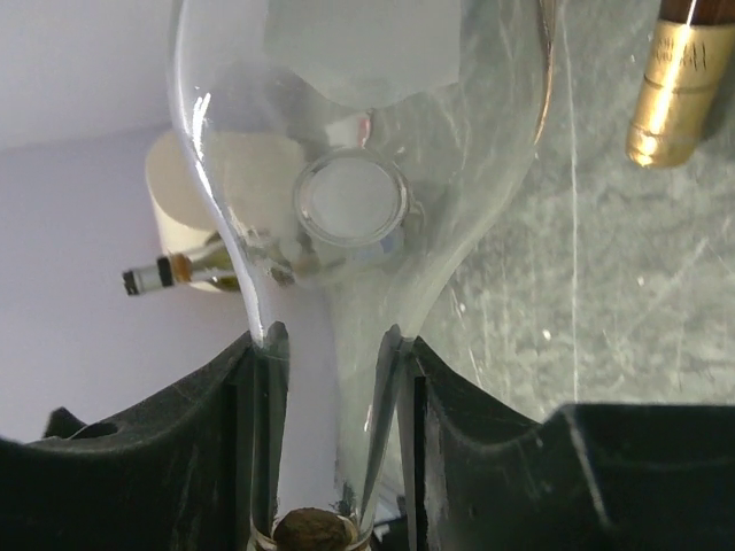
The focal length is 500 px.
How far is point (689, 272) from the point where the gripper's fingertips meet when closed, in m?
0.20

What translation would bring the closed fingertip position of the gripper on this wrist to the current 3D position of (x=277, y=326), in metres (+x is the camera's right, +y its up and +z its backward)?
(-0.012, 0.006, 0.031)

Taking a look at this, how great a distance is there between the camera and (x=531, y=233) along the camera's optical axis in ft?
1.18

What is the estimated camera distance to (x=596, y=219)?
11.86 inches

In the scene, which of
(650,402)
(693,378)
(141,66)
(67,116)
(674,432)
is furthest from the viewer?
(67,116)

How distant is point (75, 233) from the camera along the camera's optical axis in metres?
0.87

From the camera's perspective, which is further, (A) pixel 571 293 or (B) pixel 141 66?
(B) pixel 141 66

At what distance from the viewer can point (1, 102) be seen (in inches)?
28.58

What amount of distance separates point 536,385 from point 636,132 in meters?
0.23

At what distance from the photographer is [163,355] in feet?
2.88

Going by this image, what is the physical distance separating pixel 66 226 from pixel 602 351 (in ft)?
2.90

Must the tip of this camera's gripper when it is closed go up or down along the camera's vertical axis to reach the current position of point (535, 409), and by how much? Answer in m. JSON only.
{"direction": "down", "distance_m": 0.089}

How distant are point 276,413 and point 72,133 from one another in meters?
0.95

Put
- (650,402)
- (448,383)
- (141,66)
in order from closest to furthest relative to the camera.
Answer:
(448,383) → (650,402) → (141,66)

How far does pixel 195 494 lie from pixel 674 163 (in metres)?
0.24

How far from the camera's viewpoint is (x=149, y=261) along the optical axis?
897 millimetres

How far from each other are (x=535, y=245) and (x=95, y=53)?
0.66m

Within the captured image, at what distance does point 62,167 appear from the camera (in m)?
0.88

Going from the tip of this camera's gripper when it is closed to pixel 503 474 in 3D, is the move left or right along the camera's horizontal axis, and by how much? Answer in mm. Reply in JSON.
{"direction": "right", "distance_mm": 22}

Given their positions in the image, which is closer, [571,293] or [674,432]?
[674,432]

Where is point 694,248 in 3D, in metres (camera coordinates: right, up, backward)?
(0.162, 0.013, -0.249)

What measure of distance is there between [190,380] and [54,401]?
0.89 m

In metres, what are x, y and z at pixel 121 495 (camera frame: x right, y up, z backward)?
(-0.026, -0.023, -0.051)

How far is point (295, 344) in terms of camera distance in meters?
0.12

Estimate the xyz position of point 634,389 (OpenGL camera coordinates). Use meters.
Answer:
(0.162, -0.069, -0.305)

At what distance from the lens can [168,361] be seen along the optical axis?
87.7cm

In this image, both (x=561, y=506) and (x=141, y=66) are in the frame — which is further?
(x=141, y=66)
